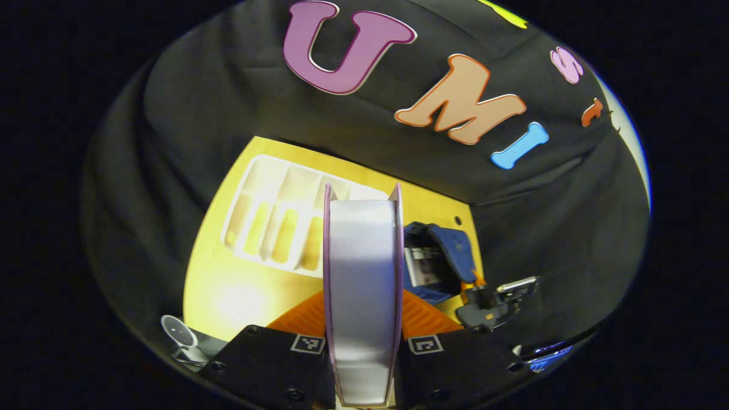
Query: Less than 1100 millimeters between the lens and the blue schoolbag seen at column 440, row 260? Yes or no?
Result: yes
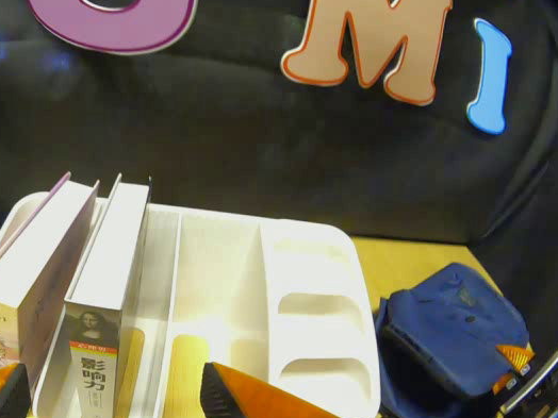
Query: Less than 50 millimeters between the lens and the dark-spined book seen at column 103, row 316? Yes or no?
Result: no
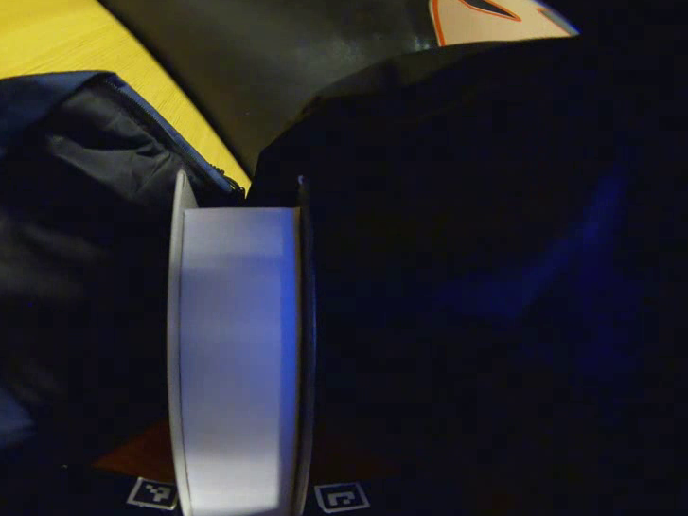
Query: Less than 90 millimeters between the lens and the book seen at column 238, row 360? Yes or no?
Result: yes
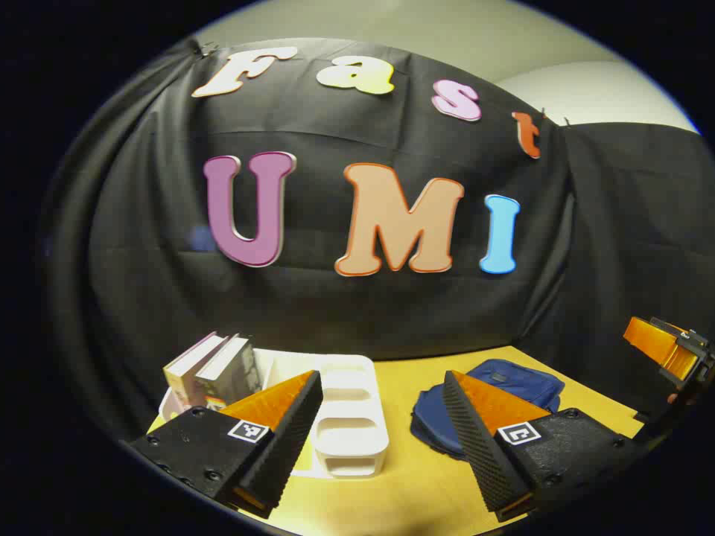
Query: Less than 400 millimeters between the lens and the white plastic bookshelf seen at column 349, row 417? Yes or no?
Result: yes
